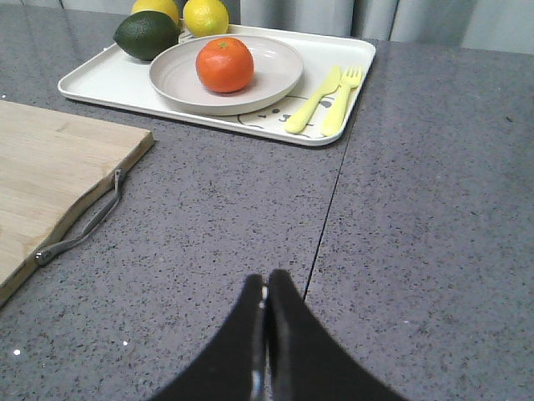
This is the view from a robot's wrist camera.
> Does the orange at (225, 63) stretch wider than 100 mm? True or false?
False.
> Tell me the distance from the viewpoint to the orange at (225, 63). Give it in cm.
About 48.3 cm.
